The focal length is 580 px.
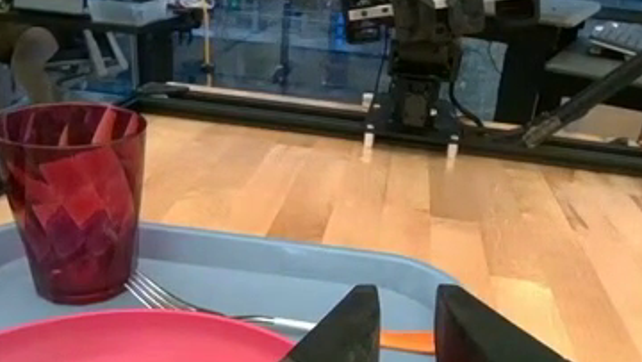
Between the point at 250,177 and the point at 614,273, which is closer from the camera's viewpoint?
the point at 614,273

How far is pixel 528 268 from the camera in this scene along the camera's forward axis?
1.529 ft

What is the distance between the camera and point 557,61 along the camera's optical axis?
3.535ft

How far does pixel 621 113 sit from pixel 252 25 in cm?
291.7

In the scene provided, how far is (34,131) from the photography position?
0.380 metres

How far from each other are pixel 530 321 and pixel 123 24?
5.917 feet

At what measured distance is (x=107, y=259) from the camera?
0.374 meters

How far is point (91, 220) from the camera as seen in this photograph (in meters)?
0.355

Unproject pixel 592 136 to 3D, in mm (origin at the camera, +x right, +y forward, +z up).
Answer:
(411, 854, 67)

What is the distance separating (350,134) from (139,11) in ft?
4.610

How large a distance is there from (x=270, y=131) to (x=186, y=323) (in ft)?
1.516

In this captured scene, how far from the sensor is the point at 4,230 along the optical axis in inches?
16.37

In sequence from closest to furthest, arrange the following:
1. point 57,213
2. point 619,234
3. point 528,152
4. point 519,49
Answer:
point 57,213 → point 619,234 → point 528,152 → point 519,49

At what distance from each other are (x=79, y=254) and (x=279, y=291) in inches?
5.19

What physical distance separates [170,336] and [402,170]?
402 millimetres

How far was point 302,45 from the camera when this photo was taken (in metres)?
3.588

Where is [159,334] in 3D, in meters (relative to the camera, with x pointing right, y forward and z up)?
(-0.084, 0.302, -0.080)

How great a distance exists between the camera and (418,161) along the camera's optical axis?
68.4 centimetres

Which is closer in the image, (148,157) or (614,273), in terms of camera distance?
(614,273)

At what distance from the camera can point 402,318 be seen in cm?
38.4

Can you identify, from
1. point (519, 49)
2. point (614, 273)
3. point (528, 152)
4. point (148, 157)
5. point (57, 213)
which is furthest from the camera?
point (519, 49)

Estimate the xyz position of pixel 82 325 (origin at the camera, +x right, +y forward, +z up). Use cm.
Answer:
(-12.2, 29.9, -7.4)

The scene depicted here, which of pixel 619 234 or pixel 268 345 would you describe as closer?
pixel 268 345
